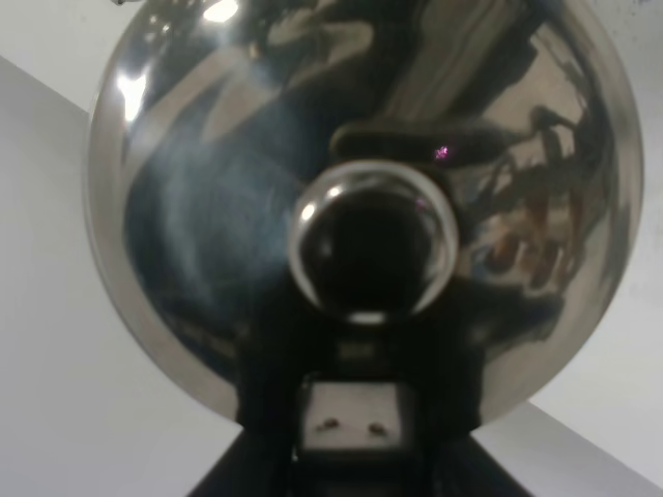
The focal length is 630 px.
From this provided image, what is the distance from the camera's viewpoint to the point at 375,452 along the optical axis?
92 mm

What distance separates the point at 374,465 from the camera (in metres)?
0.089

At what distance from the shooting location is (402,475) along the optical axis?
86 millimetres

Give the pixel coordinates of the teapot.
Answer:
(207, 207)
